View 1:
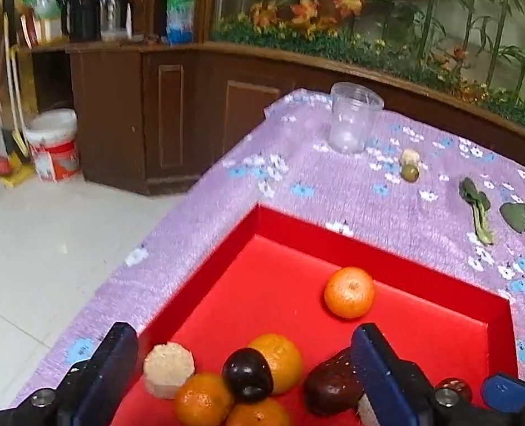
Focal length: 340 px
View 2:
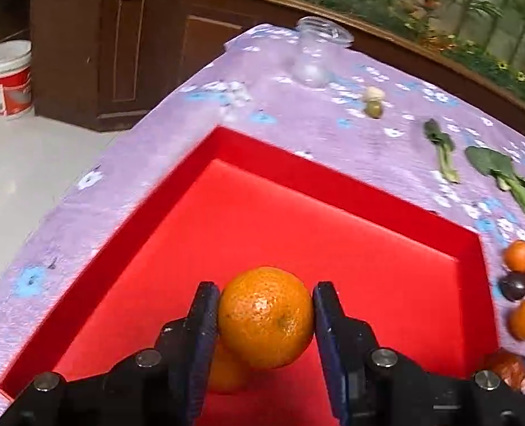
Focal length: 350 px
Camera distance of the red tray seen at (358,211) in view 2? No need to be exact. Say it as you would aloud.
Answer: two hundred seventy millimetres
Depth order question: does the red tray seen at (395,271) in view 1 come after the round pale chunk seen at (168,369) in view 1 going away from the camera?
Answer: yes
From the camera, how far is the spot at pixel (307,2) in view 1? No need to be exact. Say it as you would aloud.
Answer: one thousand one hundred fifty-four millimetres
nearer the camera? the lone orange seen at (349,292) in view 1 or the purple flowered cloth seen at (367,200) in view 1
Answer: the lone orange
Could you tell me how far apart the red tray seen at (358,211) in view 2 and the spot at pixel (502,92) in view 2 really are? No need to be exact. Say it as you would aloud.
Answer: one thousand three hundred eighty-eight millimetres
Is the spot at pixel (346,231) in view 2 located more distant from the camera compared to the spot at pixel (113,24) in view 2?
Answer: no
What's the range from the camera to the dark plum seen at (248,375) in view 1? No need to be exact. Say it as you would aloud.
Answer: one hundred forty-seven millimetres
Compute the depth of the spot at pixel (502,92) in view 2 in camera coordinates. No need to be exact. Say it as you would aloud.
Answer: one thousand one hundred fifty millimetres
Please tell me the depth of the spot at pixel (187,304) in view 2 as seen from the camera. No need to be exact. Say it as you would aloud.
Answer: one hundred eighty-five millimetres
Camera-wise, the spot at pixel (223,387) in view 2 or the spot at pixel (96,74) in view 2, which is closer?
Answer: the spot at pixel (223,387) in view 2
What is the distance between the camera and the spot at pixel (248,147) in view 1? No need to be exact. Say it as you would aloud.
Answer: four hundred forty-eight millimetres
